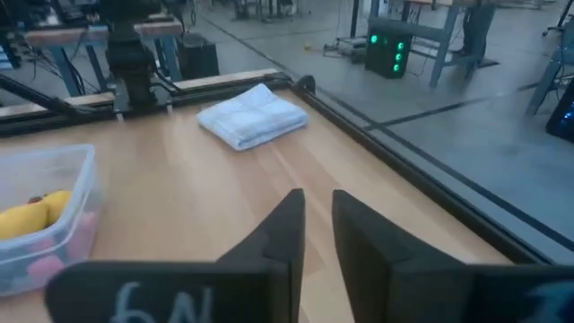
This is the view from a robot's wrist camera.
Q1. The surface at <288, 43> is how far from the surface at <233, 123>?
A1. A straight line from the surface at <233, 123> to the surface at <288, 43> would be 13.9 ft long.

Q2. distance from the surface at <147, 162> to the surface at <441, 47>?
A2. The surface at <441, 47> lies at a distance from the surface at <147, 162> of about 10.9 ft.

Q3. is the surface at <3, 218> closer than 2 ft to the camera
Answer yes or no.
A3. Yes.

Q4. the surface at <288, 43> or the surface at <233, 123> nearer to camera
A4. Between the surface at <233, 123> and the surface at <288, 43>, the nearer to the camera turns out to be the surface at <233, 123>.

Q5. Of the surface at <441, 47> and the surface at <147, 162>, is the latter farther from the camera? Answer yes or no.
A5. No.

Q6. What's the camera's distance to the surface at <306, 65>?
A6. Looking through the camera, the surface at <306, 65> is about 12.3 ft away.

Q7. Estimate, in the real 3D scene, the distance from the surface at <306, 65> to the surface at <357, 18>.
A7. A string stretched from the surface at <306, 65> to the surface at <357, 18> would measure 4.7 ft.

